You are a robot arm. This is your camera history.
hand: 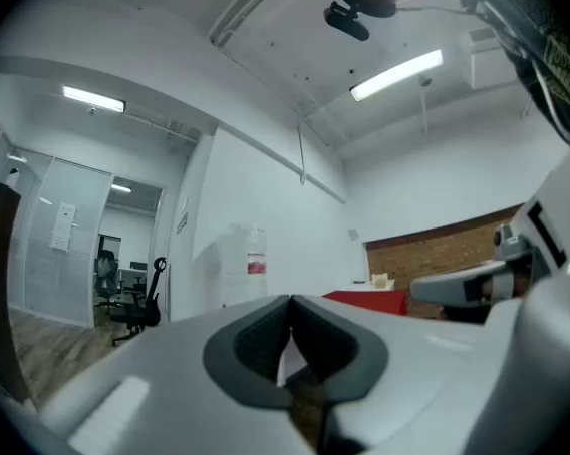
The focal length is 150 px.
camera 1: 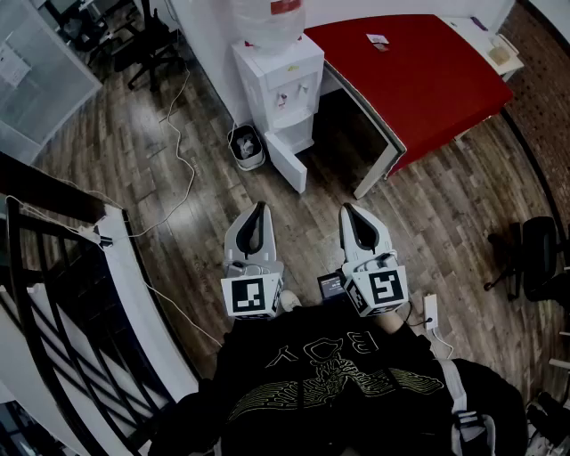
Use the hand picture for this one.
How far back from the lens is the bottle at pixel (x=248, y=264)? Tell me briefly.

Close to 696 mm.

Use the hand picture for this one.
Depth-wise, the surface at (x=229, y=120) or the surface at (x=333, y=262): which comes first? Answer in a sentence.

The surface at (x=229, y=120) is nearer.

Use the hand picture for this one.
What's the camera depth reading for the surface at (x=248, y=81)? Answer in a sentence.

Its depth is about 1229 mm.

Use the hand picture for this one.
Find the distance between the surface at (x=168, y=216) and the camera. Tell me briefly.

Approximately 2081 mm.

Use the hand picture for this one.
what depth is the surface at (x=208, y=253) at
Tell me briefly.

Estimated at 817 mm.

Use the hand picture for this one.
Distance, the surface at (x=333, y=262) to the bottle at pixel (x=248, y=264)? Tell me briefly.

Roughly 1438 mm in a straight line.

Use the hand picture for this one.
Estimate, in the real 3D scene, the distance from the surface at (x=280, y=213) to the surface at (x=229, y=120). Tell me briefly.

876 mm

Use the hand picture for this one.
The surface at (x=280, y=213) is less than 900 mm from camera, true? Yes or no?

No

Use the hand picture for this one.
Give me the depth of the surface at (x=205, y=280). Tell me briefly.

Estimated at 772 mm.

